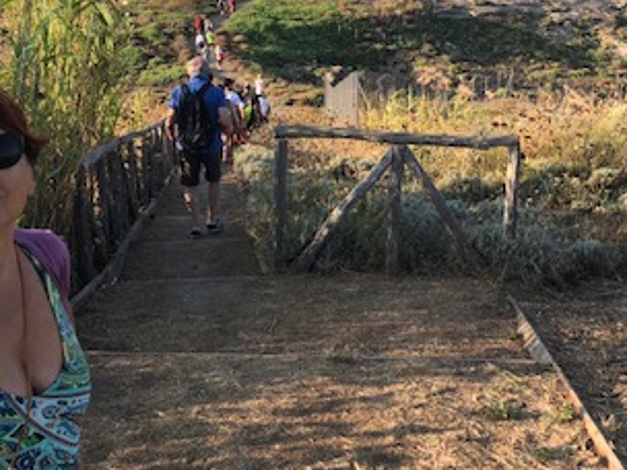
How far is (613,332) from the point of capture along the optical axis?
21.6 feet

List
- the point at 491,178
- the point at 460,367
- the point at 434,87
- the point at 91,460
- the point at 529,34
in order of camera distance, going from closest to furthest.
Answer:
the point at 91,460, the point at 460,367, the point at 491,178, the point at 434,87, the point at 529,34

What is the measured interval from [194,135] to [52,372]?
6697 millimetres

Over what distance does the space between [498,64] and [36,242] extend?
26.2 meters

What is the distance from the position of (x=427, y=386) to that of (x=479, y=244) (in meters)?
2.46

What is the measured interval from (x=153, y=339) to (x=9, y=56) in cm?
223

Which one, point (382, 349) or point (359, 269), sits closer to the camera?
point (382, 349)

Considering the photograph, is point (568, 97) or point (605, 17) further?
point (605, 17)

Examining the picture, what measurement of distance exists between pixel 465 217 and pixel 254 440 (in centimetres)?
399

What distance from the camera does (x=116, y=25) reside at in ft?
25.0

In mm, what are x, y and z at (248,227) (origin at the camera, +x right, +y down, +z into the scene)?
(-569, -70, 8828)

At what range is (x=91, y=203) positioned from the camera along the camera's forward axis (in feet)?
25.3

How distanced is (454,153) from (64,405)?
866 centimetres

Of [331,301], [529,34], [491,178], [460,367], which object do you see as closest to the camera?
[460,367]

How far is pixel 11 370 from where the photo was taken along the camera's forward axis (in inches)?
82.3

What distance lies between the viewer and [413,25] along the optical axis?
3014 cm

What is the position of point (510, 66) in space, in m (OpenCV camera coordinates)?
(5.59, -4.78, 27.22)

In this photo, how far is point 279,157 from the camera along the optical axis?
777 centimetres

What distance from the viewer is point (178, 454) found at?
488 cm

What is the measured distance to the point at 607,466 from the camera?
4.74 metres

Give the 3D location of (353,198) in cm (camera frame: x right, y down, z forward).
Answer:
(32, -28, 761)

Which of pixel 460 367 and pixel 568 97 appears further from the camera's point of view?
pixel 568 97

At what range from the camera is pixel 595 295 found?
7.32 metres
